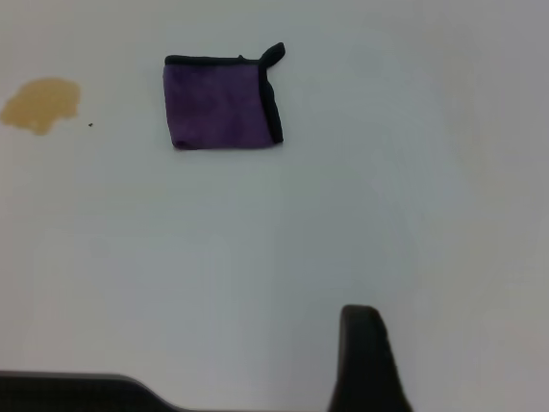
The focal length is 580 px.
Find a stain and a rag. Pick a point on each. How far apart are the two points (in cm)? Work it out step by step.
Stain: pixel (38, 105), depth ≈ 60.5 cm
Rag: pixel (219, 103), depth ≈ 59.6 cm
Offset in the image plane ≈ 18.6 cm
Depth offset = 60.5 - 59.6 = 0.9 cm
Straight-line distance = √(offset in the image plane² + depth offset²) = √(18.6² + 0.9²) = 18.6 cm
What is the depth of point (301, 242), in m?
0.526
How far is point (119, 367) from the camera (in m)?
0.466
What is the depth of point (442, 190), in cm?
55.8
